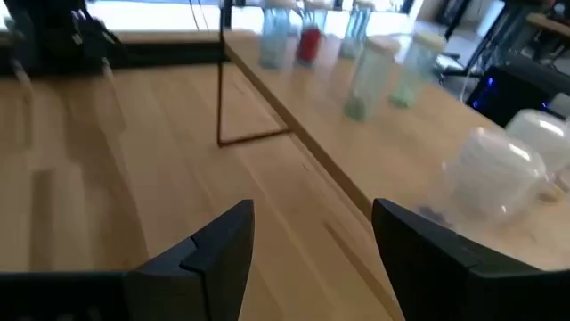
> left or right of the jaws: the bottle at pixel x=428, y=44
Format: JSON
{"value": "right"}
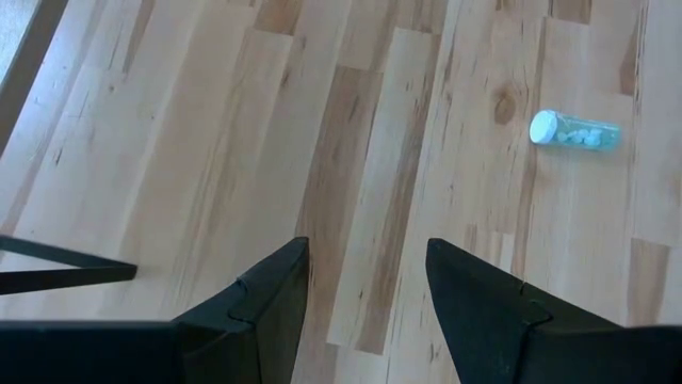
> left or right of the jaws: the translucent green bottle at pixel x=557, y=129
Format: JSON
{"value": "right"}
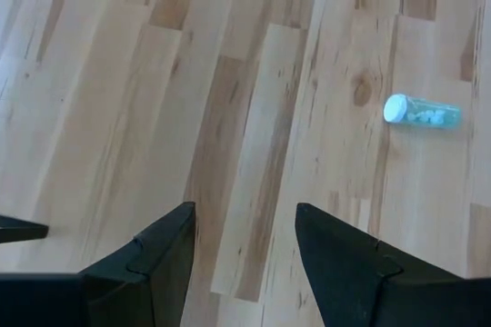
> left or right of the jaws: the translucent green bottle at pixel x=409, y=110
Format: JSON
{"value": "right"}
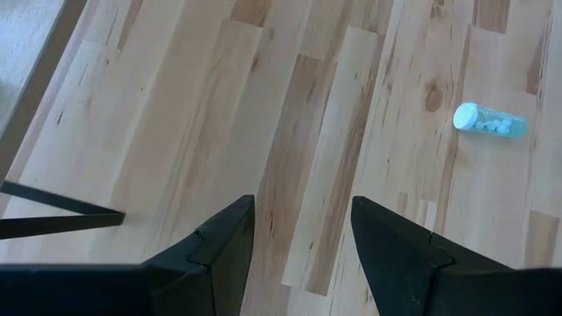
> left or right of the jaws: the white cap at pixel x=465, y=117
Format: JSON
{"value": "right"}
